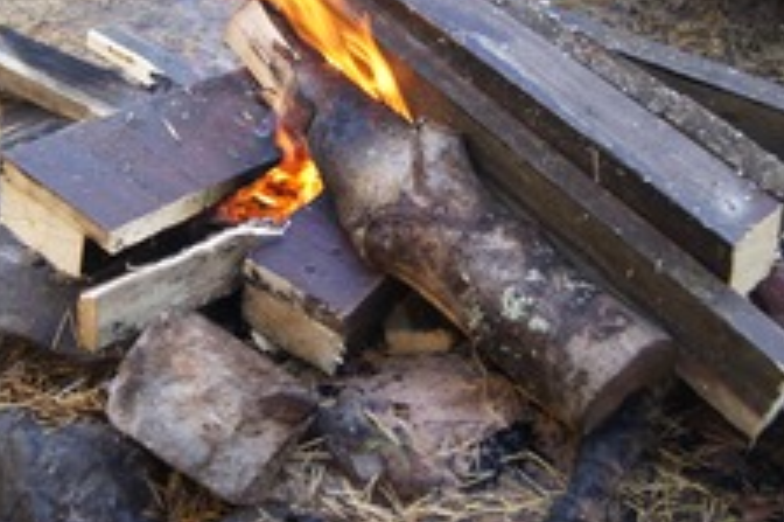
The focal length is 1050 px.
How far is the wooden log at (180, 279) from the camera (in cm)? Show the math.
Opposite edges: (74, 324), (284, 232)
Real size ~ 25.5 cm
Size in pixels = sqrt((284 - 74)**2 + (324 - 232)**2) = 229 px
Depth = focal length * real size / size in pixels = 1050 * 25.5 / 229 = 116.9 cm
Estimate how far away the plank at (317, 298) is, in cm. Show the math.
Opposite edges: (264, 245), (355, 352)
Real size ~ 16.2 cm
Size in pixels = sqrt((355 - 264)**2 + (352 - 245)**2) = 140 px
Depth = focal length * real size / size in pixels = 1050 * 16.2 / 140 = 121.5 cm
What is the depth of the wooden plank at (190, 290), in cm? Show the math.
Opposite edges: (74, 324), (284, 231)
Real size ~ 25.5 cm
Size in pixels = sqrt((284 - 74)**2 + (324 - 231)**2) = 230 px
Depth = focal length * real size / size in pixels = 1050 * 25.5 / 230 = 116.4 cm
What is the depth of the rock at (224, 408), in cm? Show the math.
Opposite edges: (126, 353), (285, 455)
Real size ~ 18.8 cm
Size in pixels = sqrt((285 - 126)**2 + (455 - 353)**2) = 189 px
Depth = focal length * real size / size in pixels = 1050 * 18.8 / 189 = 104.4 cm
